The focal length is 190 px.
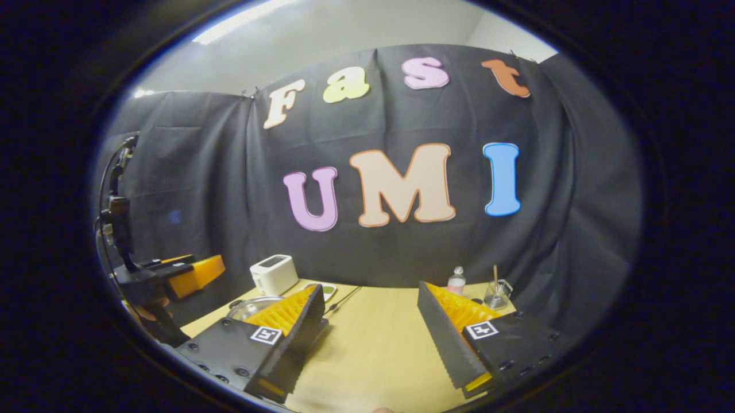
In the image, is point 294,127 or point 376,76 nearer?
point 376,76

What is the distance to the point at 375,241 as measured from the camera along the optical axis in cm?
71.5

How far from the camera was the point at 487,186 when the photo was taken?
563 mm

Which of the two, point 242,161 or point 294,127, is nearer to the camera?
point 294,127

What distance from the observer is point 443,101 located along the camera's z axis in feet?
1.804

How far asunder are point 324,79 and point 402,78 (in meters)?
0.374

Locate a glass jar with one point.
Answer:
[498, 293]

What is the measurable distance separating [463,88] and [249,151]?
111.5cm

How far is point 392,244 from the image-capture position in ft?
2.292

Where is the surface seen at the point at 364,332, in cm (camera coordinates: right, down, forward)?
(-1.1, 43.5, 46.0)

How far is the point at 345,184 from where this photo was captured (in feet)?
2.304

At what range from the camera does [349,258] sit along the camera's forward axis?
760 millimetres

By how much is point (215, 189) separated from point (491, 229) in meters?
1.262

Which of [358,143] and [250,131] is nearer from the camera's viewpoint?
[358,143]

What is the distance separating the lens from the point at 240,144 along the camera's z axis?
2.690 feet

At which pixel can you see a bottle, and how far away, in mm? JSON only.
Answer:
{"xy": [455, 281], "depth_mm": 516}

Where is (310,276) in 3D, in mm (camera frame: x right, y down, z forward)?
(-287, 370, 838)

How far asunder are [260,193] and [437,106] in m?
0.937

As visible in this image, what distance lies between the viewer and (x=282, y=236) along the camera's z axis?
0.840 meters
